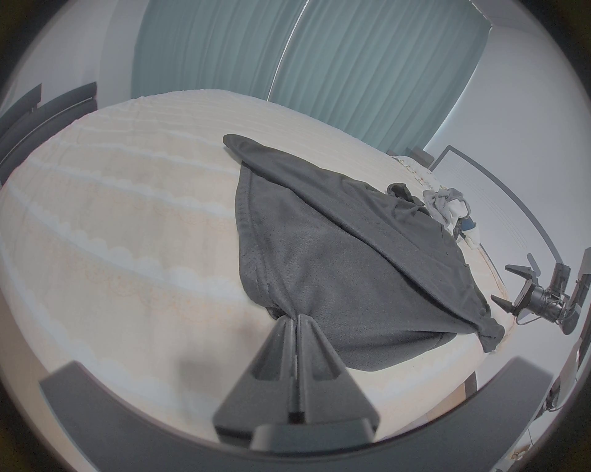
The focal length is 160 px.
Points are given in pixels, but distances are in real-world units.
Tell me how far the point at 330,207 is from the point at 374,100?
1681 millimetres

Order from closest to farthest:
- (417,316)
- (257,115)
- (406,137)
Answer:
(417,316) < (257,115) < (406,137)

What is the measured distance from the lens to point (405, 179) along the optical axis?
71.6 centimetres

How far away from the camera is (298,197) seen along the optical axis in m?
0.191

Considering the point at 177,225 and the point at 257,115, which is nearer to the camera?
the point at 177,225

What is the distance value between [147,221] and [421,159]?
2.014m

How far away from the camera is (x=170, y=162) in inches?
6.50

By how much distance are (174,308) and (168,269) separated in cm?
2.9

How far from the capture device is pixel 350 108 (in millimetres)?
1185

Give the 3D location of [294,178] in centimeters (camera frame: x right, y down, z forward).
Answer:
(0.0, -7.7, 20.7)

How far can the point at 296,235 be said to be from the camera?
14.9cm

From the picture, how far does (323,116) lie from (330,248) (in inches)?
63.33

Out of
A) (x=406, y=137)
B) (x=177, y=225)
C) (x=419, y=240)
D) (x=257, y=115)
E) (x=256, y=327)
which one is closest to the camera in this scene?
(x=256, y=327)

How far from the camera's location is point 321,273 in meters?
0.134

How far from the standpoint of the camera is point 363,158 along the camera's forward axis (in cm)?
58.1

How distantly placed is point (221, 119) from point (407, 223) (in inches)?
19.45

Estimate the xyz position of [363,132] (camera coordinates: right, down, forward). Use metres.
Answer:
(0.684, -1.038, 1.353)

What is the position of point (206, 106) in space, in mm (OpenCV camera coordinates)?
(-293, -427, 392)

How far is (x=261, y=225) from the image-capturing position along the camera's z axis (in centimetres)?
14.6

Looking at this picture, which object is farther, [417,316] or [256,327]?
[417,316]

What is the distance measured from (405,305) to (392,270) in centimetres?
4.3

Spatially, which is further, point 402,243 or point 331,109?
point 331,109

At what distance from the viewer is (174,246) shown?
0.351 feet
